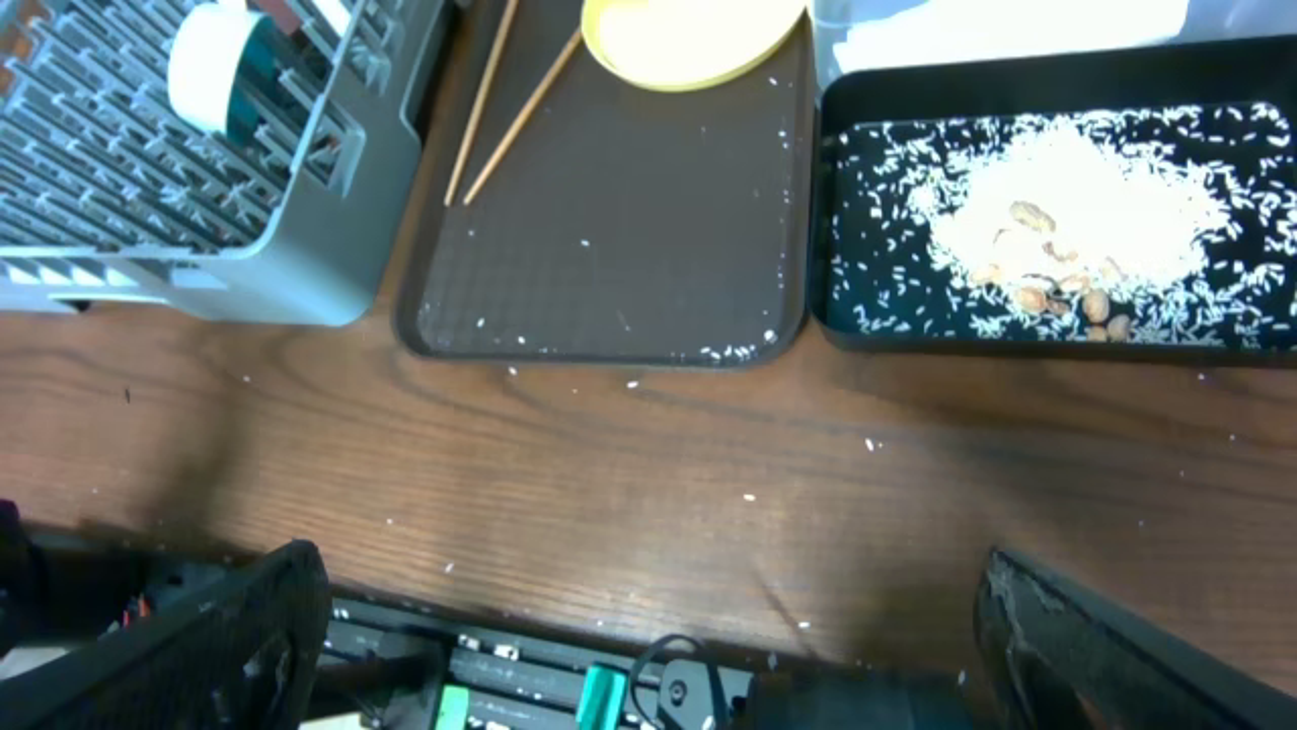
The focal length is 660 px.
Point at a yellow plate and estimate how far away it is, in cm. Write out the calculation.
Pixel: (673, 43)
Endpoints: (586, 45), (779, 45)
Apparent size = 779 − 586 = 193 px
Actual size ≈ 15.3 cm
Depth = focal length × actual size ÷ apparent size = 660 × 15.3 ÷ 193 = 52.3 cm
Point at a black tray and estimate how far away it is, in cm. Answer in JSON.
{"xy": [1212, 78], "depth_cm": 37.5}
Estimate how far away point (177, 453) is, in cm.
51.6
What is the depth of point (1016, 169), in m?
0.40
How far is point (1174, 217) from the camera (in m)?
0.36
